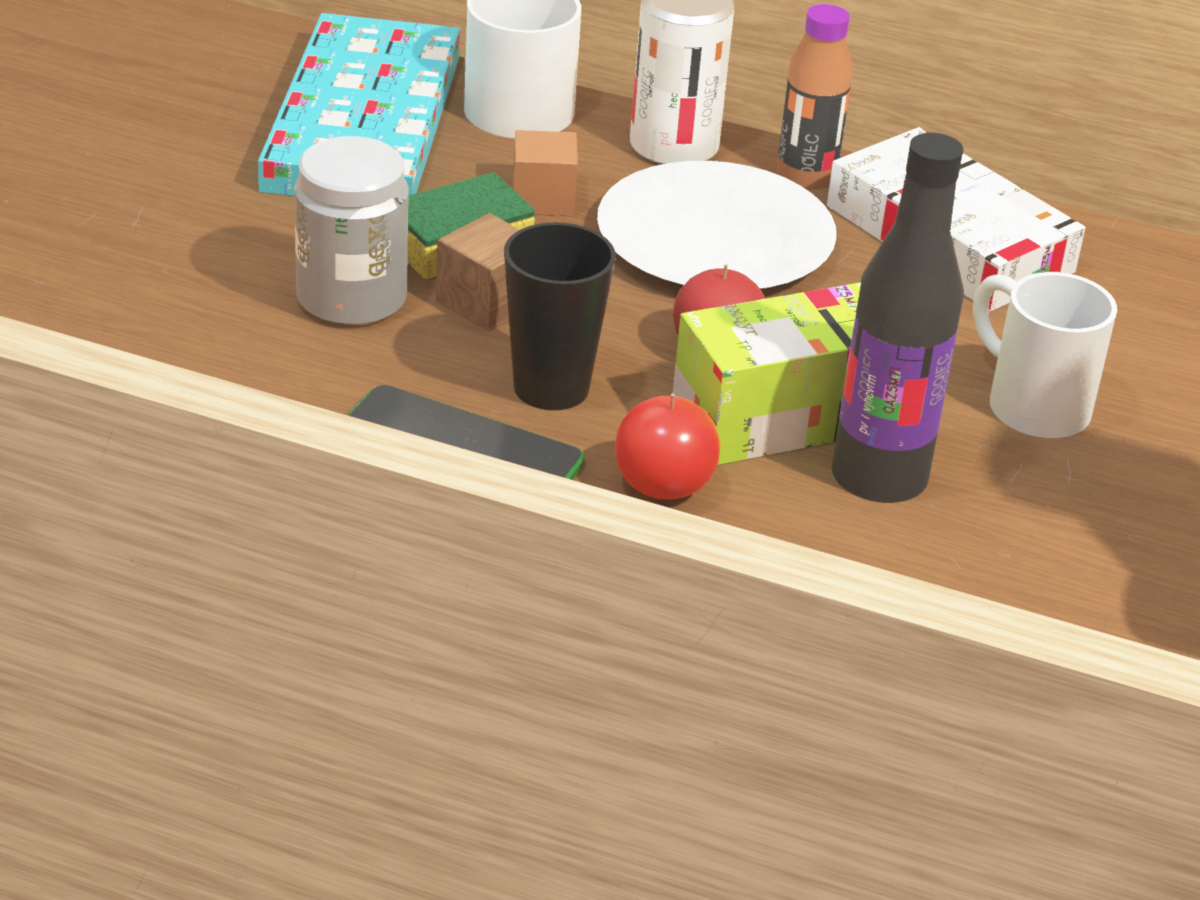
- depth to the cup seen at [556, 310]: 1.43 meters
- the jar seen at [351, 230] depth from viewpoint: 1.50 meters
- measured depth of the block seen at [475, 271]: 1.53 meters
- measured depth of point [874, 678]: 0.73 meters
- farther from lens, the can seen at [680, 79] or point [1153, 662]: the can seen at [680, 79]
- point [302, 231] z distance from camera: 1.51 meters
